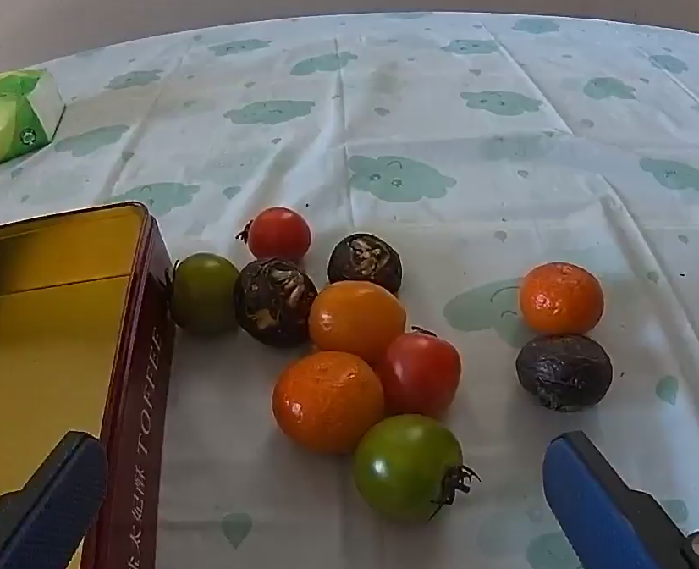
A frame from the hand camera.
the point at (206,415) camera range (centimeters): 25.2
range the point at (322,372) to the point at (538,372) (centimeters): 9.7
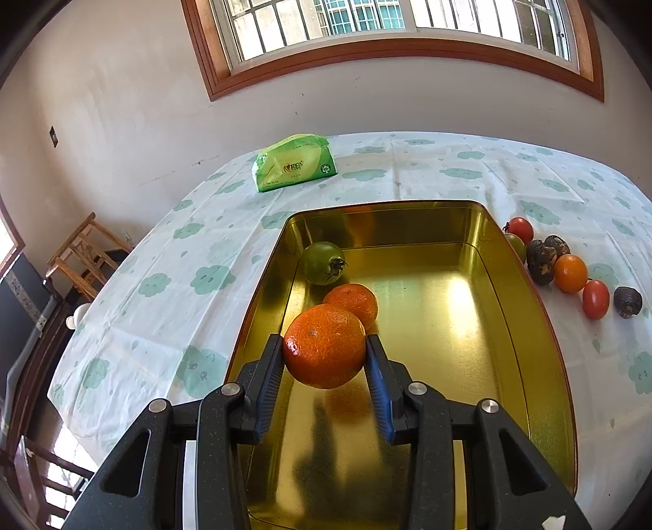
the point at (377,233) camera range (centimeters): 22.4
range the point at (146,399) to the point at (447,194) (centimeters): 40.5
